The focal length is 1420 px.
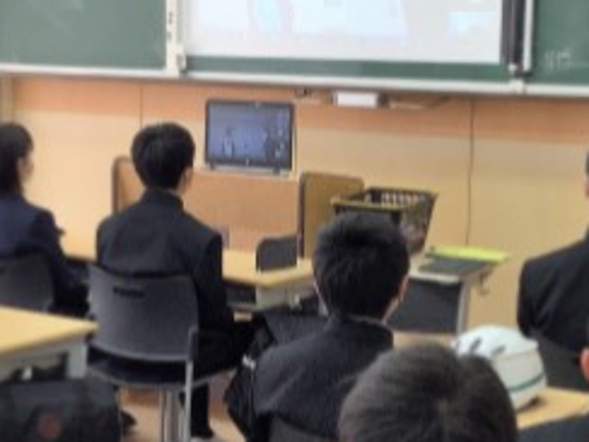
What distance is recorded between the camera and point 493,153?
602 centimetres

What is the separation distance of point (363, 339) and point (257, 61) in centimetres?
359

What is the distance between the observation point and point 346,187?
5706 mm

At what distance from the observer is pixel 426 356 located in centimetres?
156

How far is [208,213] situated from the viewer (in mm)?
6329

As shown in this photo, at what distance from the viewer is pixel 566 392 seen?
353 cm

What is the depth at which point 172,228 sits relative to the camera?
186 inches

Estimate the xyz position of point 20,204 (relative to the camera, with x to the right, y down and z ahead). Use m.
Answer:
(-0.96, -0.06, 5.01)

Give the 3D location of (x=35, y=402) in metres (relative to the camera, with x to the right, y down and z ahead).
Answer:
(-0.67, 0.47, 3.63)

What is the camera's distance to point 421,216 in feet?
17.7

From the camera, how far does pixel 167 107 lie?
699cm

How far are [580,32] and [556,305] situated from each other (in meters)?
2.14

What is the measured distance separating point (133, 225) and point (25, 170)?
0.52 meters

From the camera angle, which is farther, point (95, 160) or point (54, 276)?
point (95, 160)

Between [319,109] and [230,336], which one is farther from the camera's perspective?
[319,109]

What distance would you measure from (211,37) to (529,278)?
3121 mm

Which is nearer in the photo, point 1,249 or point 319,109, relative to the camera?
point 1,249

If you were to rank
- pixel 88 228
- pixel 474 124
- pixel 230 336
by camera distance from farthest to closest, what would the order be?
1. pixel 88 228
2. pixel 474 124
3. pixel 230 336

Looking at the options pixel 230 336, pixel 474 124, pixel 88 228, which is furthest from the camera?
pixel 88 228

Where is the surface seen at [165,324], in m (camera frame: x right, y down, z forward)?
(-0.42, 0.34, 4.61)

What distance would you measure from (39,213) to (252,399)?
2.10m

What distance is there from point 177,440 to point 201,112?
1910mm

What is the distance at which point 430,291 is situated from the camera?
16.9ft
